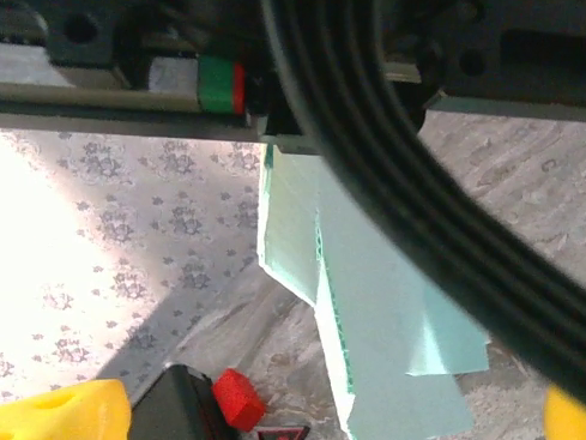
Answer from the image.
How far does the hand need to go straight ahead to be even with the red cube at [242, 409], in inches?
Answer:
10.7
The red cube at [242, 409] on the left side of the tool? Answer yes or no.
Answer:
Yes.
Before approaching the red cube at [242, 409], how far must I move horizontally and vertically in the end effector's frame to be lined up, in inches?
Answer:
3.5 left and 11.6 down
